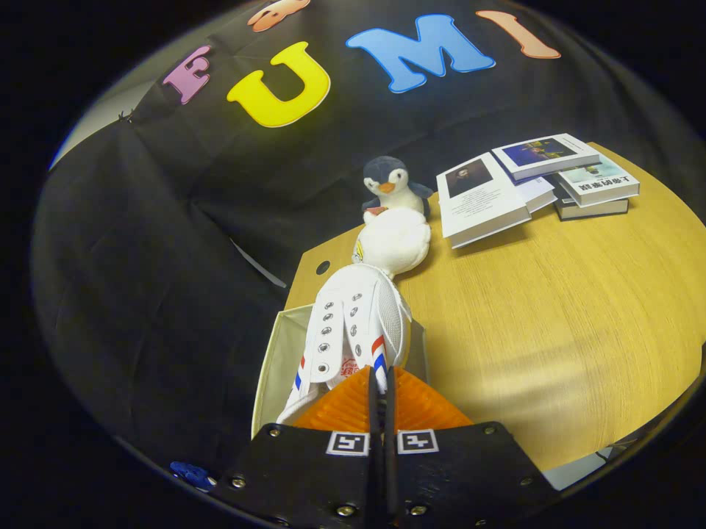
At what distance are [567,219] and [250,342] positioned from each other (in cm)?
118.4

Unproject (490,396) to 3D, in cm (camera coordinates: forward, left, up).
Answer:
(24.4, -18.2, -20.9)

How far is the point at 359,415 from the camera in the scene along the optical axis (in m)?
0.089

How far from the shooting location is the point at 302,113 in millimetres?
601

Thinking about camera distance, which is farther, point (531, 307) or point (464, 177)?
point (464, 177)

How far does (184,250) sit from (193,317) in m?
0.312

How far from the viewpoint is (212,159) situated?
2.402 feet

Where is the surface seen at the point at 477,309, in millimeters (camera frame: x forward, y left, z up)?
(354, -204, -85)

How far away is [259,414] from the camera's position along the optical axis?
260 millimetres

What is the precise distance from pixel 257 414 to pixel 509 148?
82.1cm

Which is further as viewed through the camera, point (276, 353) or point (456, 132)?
point (456, 132)

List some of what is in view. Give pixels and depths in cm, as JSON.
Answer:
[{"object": "table", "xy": [566, 316], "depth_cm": 24.1}, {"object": "plush penguin", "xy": [391, 184], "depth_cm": 50.3}, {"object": "open storage box", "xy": [270, 367], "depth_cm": 32.1}, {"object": "round white soft toy", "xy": [393, 239], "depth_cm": 47.2}, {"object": "white shoe", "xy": [354, 323], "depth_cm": 16.5}]

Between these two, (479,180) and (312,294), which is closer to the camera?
(479,180)

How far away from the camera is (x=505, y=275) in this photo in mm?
360

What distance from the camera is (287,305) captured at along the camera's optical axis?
77.3cm

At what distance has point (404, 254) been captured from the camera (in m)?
0.466

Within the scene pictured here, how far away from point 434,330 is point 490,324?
3.82 inches

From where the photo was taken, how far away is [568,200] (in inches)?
12.35
